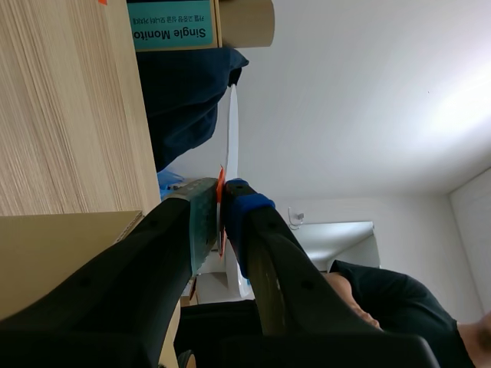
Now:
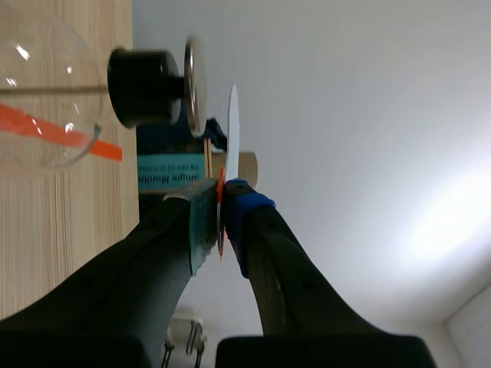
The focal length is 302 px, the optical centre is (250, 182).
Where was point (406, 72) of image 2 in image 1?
out of view
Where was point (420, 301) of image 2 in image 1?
[429, 175]
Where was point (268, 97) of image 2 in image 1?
out of view
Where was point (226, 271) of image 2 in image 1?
[240, 145]
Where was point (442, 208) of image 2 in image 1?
[478, 77]
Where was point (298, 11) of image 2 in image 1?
out of view
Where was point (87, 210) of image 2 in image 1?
[74, 66]
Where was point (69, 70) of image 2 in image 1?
out of view
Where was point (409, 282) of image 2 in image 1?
[422, 157]
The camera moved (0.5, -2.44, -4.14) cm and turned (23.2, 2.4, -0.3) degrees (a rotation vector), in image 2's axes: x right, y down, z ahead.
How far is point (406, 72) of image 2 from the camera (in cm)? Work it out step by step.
Match in image 1: out of view, so can't triangulate
Depth ≈ 100.5 cm
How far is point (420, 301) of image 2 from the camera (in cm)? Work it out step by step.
Match in image 1: (429, 175)
Lens distortion: small
Without the rotation = (429, 175) rotated by (-23.2, -2.4, 0.3) degrees = (425, 303)
Parallax in x = 425 − 420 = 5 px, too small to triangulate
Depth ≈ 207.6 cm
